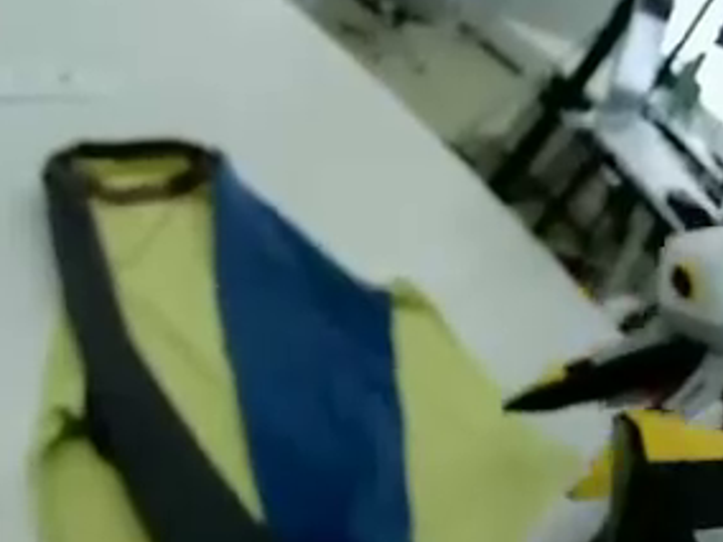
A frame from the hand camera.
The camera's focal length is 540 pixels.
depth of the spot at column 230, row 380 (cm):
33
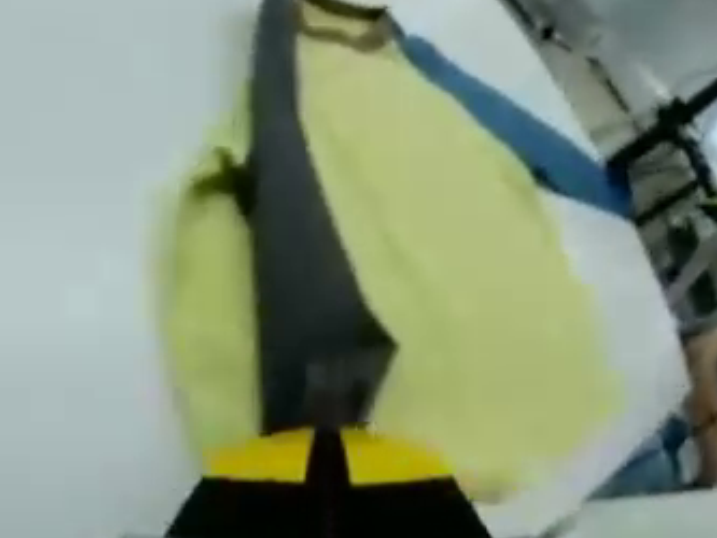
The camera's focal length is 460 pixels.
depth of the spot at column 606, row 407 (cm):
36
